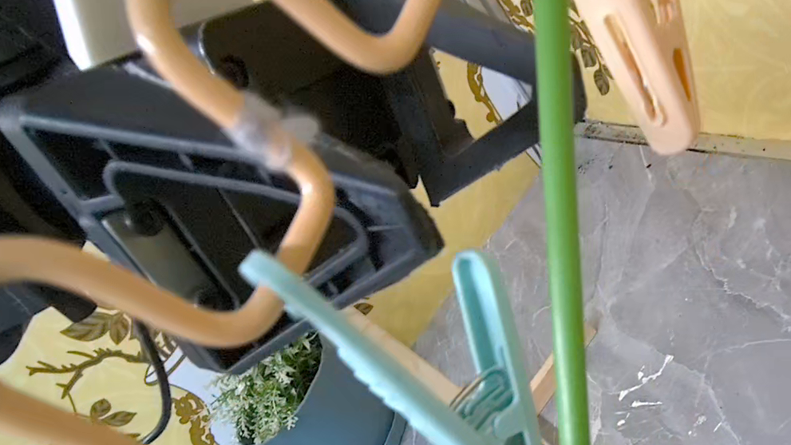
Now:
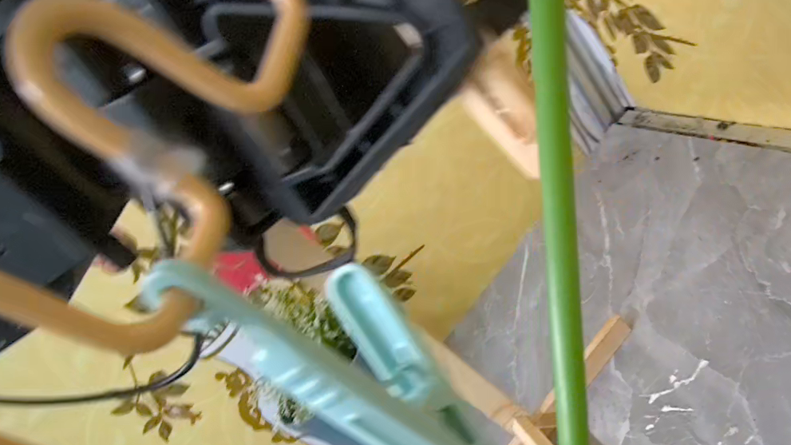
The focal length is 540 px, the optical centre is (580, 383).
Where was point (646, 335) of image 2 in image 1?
[612, 336]
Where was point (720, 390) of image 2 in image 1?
[686, 382]
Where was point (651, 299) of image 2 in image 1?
[614, 301]
